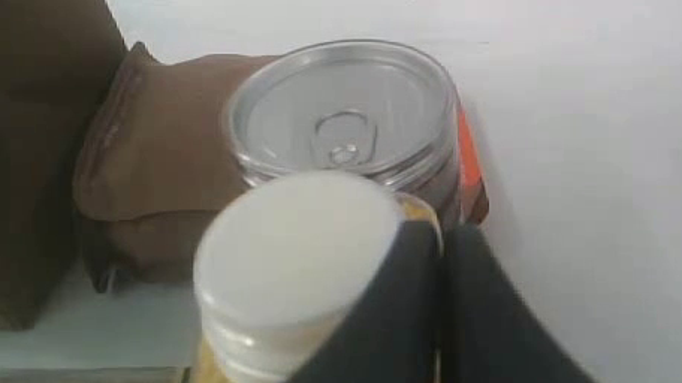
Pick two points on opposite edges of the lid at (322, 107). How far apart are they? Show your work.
True size ≈ 7.0 cm
Opposite edges: (231, 99), (453, 120)
Size in pixels = √((453 − 231)² + (120 − 99)²) = 223 px
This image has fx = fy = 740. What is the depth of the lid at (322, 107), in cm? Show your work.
Depth = focal length × true size ÷ size in pixels = 740 × 7.0 ÷ 223 = 23.2 cm
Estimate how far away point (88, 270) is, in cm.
31.1
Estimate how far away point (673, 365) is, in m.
0.275
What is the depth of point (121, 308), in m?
0.312
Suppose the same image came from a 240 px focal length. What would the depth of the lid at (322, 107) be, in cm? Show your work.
Depth = focal length × true size ÷ size in pixels = 240 × 7.0 ÷ 223 = 7.5 cm
